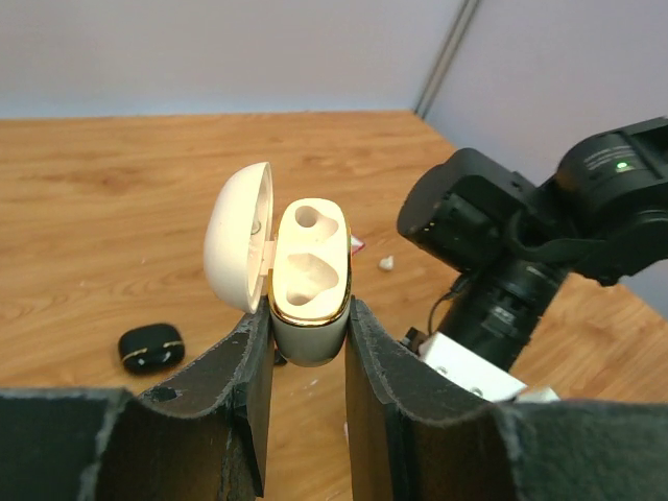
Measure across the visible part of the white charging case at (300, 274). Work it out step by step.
True size ≈ 4.2 cm
Edges: (210, 220), (349, 304)
Size in the image = √((349 − 210)² + (304 − 220)²) = 162 px
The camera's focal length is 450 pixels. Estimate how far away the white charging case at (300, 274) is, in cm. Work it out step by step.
Distance = focal length × true size ÷ size in the image = 450 × 4.2 ÷ 162 = 11.7 cm
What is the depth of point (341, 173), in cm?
72.1
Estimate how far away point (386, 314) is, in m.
0.52
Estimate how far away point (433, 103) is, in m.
1.01
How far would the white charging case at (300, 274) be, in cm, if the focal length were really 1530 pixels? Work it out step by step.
Distance = focal length × true size ÷ size in the image = 1530 × 4.2 ÷ 162 = 39.7 cm
